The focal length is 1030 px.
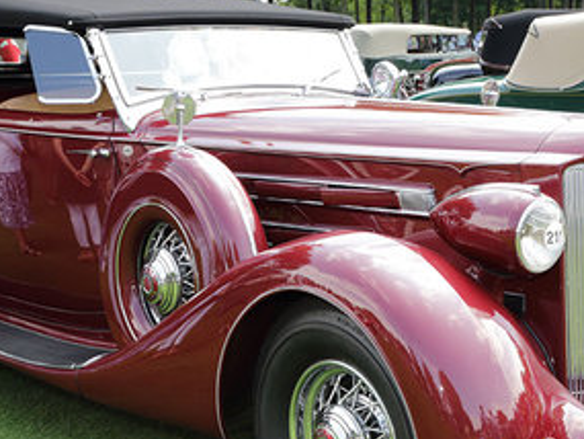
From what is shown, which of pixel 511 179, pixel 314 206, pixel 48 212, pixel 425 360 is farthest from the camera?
pixel 48 212

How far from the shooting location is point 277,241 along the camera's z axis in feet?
13.3

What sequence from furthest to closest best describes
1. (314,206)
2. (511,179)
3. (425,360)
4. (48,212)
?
(48,212), (314,206), (511,179), (425,360)

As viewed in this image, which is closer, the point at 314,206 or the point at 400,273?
the point at 400,273

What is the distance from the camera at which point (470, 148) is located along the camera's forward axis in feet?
11.4

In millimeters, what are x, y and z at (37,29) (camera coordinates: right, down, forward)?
(-1139, -847, 4753)

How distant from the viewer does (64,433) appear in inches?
178

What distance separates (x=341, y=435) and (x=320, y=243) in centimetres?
59

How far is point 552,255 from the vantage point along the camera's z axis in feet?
9.90

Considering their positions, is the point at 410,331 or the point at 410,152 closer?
the point at 410,331

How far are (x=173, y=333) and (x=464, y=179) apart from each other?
1125 mm

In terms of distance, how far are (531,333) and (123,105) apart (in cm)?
210

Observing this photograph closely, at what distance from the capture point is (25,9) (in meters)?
4.69

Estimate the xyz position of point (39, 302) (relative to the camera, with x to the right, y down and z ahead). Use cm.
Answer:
(-124, 41, 513)

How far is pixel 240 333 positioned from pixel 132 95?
154cm

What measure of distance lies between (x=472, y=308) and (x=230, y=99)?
2.05m

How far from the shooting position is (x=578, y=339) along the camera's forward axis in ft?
10.5

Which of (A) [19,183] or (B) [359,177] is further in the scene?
(A) [19,183]

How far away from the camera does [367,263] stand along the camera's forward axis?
301 cm

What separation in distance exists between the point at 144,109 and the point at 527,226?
206 cm

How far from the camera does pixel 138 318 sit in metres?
4.19

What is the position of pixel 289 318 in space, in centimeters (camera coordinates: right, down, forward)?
(-1, 32, 327)

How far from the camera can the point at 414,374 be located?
2.77 meters
